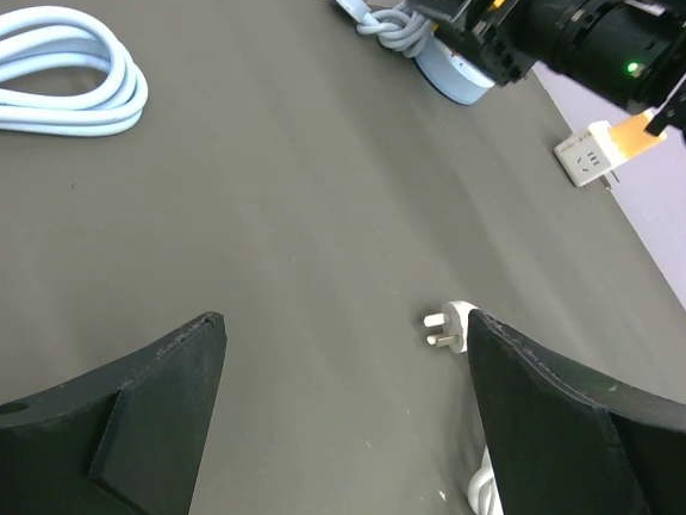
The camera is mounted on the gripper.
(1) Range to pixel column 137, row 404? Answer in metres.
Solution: 0.089 metres.
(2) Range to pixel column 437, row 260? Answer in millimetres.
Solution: 366 millimetres.
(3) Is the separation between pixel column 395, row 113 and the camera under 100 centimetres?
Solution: Yes.
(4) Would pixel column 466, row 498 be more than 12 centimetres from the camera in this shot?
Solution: Yes.
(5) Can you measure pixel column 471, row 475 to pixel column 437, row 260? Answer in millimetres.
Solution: 154 millimetres.
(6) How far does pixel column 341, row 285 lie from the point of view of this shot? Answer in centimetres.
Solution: 30.1 centimetres.
